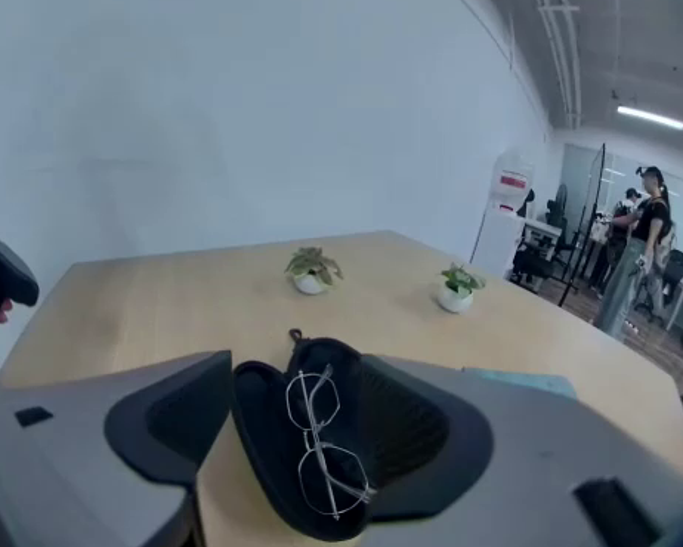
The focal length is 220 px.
Of point column 145, row 352 and point column 228, row 85, the lower depth value goes to point column 145, row 352.
From the viewpoint of this photo, point column 336, row 436 is 7.1 inches away.
From where the picture was taken, point column 271, row 226 is about 25.2 inches away.
Point column 161, row 58 is at a depth of 10.2 inches.
